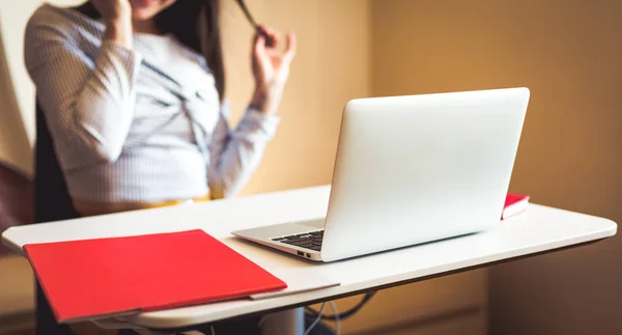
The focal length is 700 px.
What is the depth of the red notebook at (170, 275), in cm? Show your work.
Endpoints: (47, 301), (283, 281)
True size ~ 33.1 cm
Size in the image = sqrt((283 - 47)**2 + (301 - 281)**2) = 237 px
Depth = focal length * true size / size in the image = 700 * 33.1 / 237 = 97.8 cm
